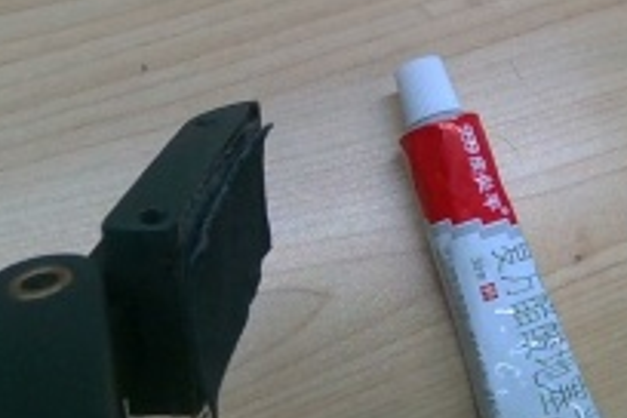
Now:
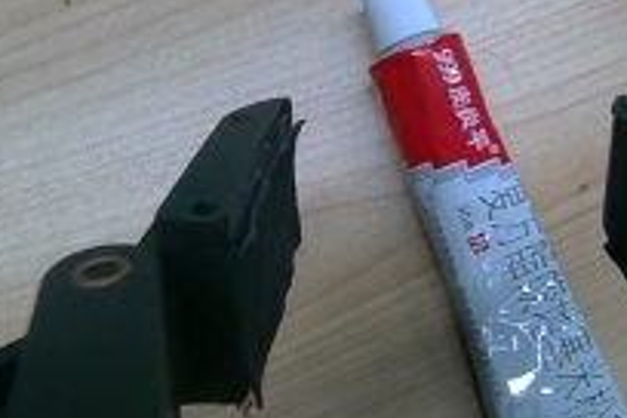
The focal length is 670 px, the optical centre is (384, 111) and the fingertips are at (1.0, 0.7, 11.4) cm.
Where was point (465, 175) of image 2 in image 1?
[480, 231]
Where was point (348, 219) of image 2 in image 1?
[371, 272]
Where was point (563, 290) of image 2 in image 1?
[562, 341]
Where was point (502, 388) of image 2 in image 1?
out of view
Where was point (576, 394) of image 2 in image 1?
out of view
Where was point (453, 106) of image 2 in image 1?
[471, 172]
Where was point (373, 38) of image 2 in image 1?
[403, 115]
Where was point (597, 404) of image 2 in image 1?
out of view
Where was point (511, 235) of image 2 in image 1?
[518, 286]
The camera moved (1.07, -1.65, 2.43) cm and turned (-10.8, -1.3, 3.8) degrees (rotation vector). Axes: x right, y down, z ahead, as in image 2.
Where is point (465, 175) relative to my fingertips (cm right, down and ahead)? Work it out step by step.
Match in image 1: (480, 231)
Lens distortion: small
Without the rotation = (480, 231) rotated by (10.8, 1.3, -3.8) degrees = (498, 97)
Disparity in y = 97 − 175 = -78 px
Pixels from centre = 97 − 111 = -14 px
Depth = (focal length × move down − pixels from centre × move ahead) ÷ disparity = (670 × (-1.65) − (-14) × 2.43) ÷ (-78) = (-1105.5 − (-34.02)) ÷ (-78) = -1071.48 ÷ (-78) = 13.7 cm
Right of the camera = (x − centre x) × depth ÷ focal length = (465 − 384) × 13.7 ÷ 670 = 1.7 cm
Down from the camera = (y − centre y) × depth ÷ focal length = (175 − 111) × 13.7 ÷ 670 = 1.3 cm
Offset = (right, down, depth) − fingertips = (1.7, 1.3, 13.7) − (1.0, 0.7, 11.4) = (0.7, 0.6, 2.3) cm
Would the fingertips close on that exact spot? no
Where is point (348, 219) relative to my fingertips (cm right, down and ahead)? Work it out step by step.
Match in image 1: (371, 272)
Lens distortion: small
Without the rotation = (371, 272) rotated by (10.8, 1.3, -3.8) degrees = (393, 143)
Disparity in y = 143 − 219 = -76 px
Pixels from centre = 143 − 111 = 32 px
Depth = (focal length × move down − pixels from centre × move ahead) ÷ disparity = (670 × (-1.65) − 32 × 2.43) ÷ (-76) = (-1105.5 − 77.76) ÷ (-76) = -1183.26 ÷ (-76) = 15.6 cm
Right of the camera = (x − centre x) × depth ÷ focal length = (348 − 384) × 15.6 ÷ 670 = -0.8 cm
Down from the camera = (y − centre y) × depth ÷ focal length = (219 − 111) × 15.6 ÷ 670 = 2.5 cm
Offset = (right, down, depth) − fingertips = (-0.8, 2.5, 15.6) − (1.0, 0.7, 11.4) = (-1.8, 1.8, 4.2) cm
Would the fingertips close on that exact spot? no
